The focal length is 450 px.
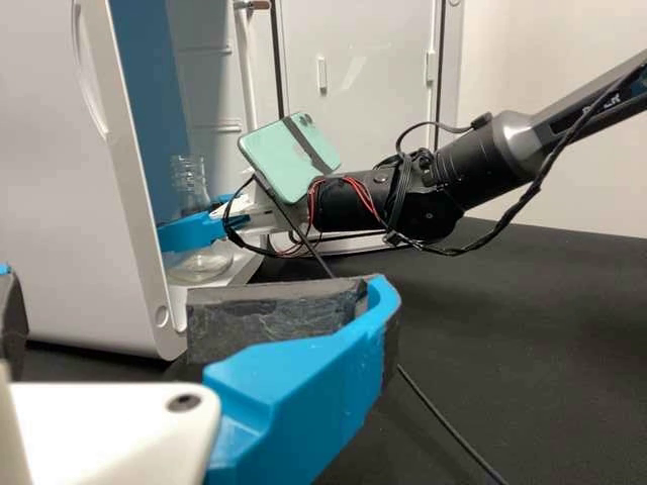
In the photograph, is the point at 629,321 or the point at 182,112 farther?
the point at 182,112

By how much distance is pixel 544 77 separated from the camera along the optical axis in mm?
634

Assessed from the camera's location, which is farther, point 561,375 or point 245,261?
point 245,261

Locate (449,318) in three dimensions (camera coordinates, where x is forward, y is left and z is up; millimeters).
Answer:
(474, -134, -78)

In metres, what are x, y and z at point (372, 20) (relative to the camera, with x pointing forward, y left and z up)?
(0.549, -0.062, 0.269)

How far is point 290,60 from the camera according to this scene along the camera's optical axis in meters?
0.540

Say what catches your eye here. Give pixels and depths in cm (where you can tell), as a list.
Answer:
- mint-green phone (294, 154)
- white incubator (71, 202): 36.0 cm
- glass flask (190, 182)

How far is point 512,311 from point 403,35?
13.87 inches

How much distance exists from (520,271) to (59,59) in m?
0.520

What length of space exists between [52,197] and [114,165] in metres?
0.068

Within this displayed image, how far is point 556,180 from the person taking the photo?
663 millimetres

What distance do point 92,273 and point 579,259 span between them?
0.561m

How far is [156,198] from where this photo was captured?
0.524 m

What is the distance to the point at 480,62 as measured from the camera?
66.6 centimetres

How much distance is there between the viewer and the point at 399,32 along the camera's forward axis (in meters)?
0.560

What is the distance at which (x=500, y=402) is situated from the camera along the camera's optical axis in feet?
1.184

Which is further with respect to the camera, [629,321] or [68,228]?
[629,321]

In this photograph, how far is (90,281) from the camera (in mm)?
389
